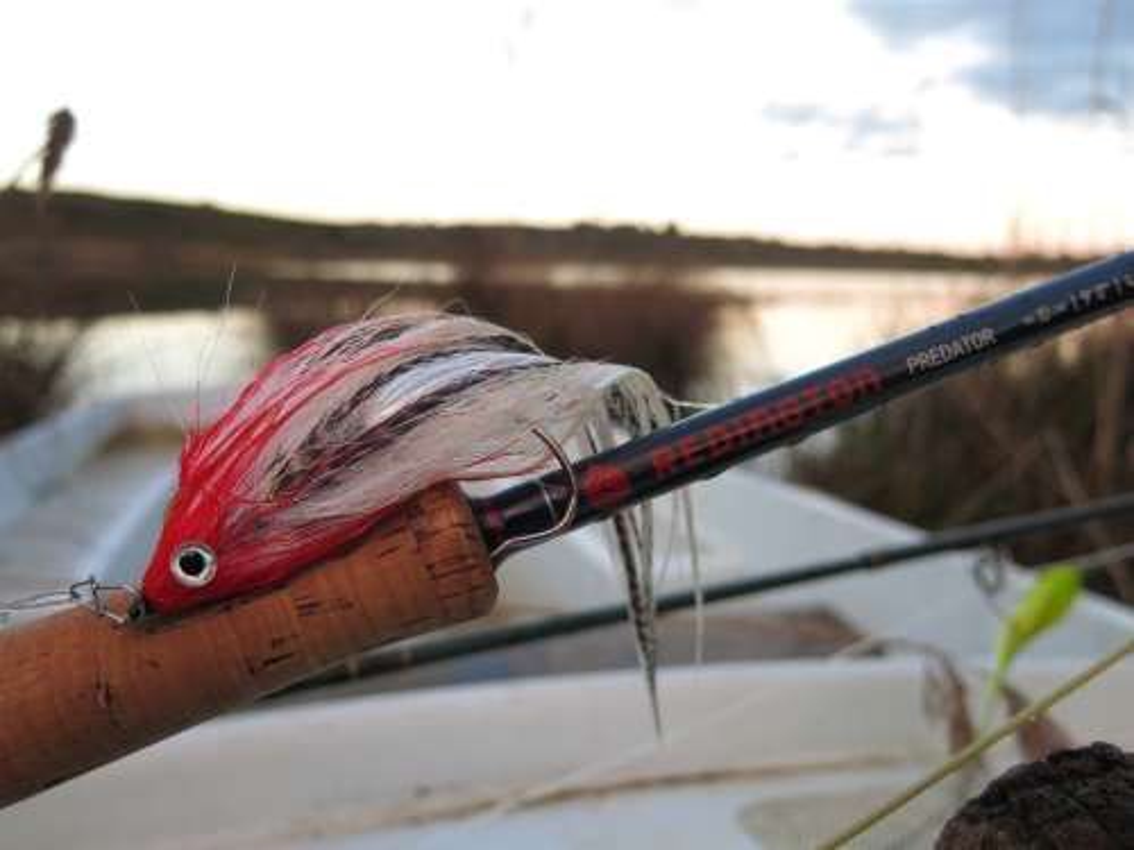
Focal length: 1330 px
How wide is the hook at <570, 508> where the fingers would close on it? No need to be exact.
My estimate is 2 centimeters.
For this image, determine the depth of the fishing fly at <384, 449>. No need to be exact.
25 centimeters from the camera.
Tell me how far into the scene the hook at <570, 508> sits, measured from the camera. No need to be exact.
That's 24 centimeters.
